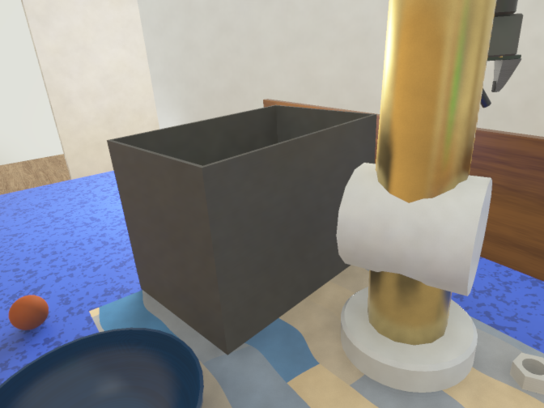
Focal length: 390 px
deeper object, the nut at (535, 367) vs the spot at pixel (43, 203) = the spot at pixel (43, 203)
distant one of the spot at pixel (469, 350), the spot at pixel (76, 171) = the spot at pixel (76, 171)
depth at the spot at pixel (326, 263) = 21.2 inches
d(the spot at pixel (43, 203), the spot at pixel (469, 350)) = 36.4 inches
distance from camera to the spot at pixel (333, 264) = 21.7 inches
more distant of the spot at pixel (355, 373) / the spot at pixel (405, 36) = the spot at pixel (355, 373)
the spot at pixel (405, 36) → the nut at (535, 367) length = 13.6 inches
spatial distance the spot at pixel (76, 171) to the spot at pixel (355, 373) = 55.6 inches
